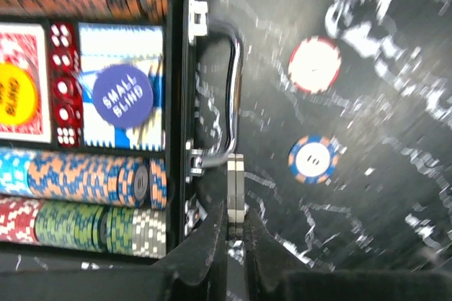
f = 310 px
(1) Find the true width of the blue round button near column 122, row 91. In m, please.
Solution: 0.046 m.
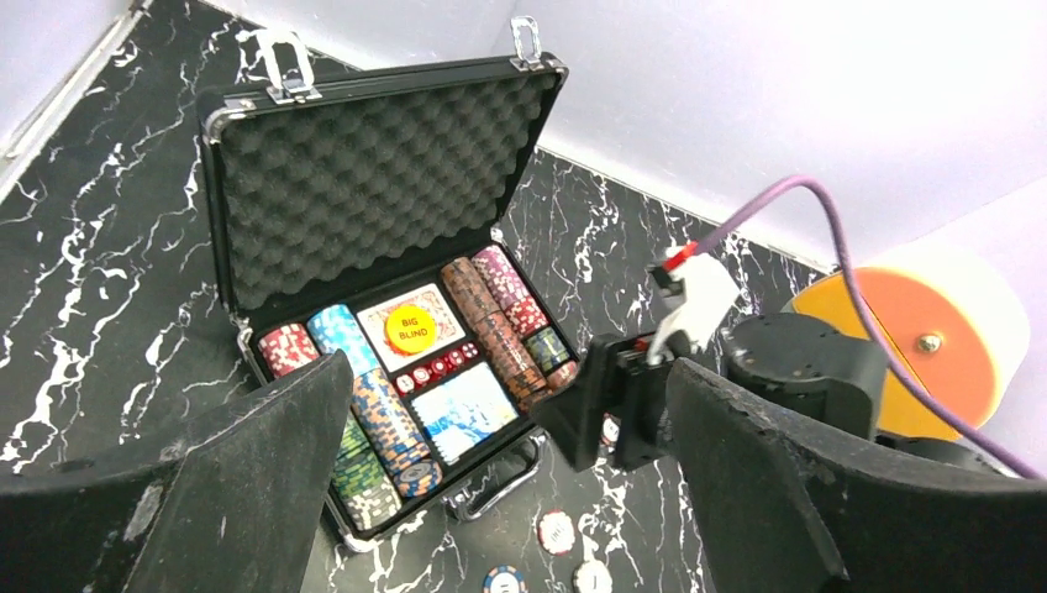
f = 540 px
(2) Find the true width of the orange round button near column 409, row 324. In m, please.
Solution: 0.049 m.
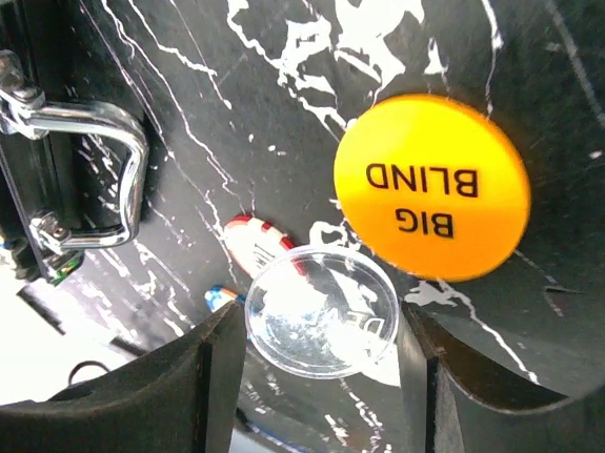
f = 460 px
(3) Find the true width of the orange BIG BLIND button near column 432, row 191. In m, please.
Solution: 0.047 m.
